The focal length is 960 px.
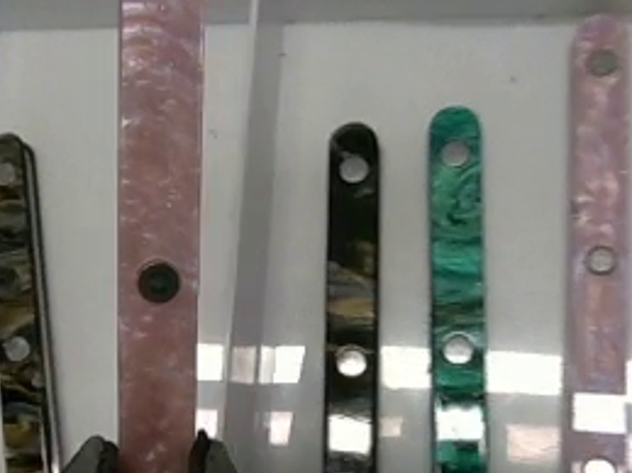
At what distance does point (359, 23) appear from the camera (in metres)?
0.249

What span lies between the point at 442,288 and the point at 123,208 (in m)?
0.110

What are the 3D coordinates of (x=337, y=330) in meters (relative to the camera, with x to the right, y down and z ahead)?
(0.005, 0.022, 0.222)

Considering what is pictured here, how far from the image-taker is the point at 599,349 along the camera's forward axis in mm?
217

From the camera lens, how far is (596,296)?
8.66 inches

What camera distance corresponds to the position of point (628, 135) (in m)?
0.229

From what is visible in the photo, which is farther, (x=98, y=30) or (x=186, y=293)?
(x=98, y=30)

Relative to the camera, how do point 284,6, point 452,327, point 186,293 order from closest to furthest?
point 186,293, point 452,327, point 284,6

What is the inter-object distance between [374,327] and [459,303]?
0.065 feet

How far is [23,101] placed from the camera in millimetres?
255

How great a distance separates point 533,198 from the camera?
233mm

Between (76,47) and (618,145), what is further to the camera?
(76,47)

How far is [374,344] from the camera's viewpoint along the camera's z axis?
22.2cm

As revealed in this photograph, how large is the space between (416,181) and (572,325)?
49 mm

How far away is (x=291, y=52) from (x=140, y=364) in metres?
0.134

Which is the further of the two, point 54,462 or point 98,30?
point 98,30

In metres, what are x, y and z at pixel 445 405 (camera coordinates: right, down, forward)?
(0.029, 0.038, 0.216)

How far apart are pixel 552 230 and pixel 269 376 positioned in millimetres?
74

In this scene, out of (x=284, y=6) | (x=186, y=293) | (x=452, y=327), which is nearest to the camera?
(x=186, y=293)

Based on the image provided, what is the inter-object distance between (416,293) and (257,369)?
0.042m

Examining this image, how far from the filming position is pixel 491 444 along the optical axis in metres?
0.219

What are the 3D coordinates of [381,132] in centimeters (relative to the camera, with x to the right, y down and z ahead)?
(1.5, -2.4, 24.1)

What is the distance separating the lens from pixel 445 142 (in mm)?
232
